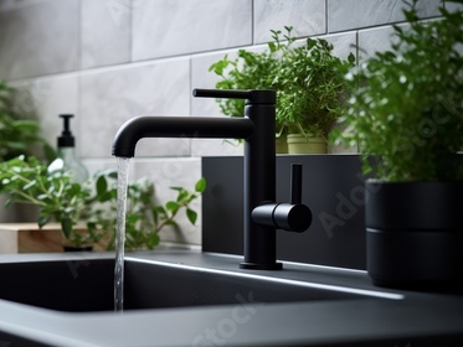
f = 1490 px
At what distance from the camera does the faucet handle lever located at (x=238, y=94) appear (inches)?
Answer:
88.8 inches.
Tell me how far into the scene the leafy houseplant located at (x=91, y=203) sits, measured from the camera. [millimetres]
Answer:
2815 millimetres.
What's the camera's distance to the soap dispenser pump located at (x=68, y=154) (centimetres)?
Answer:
293.7 centimetres.
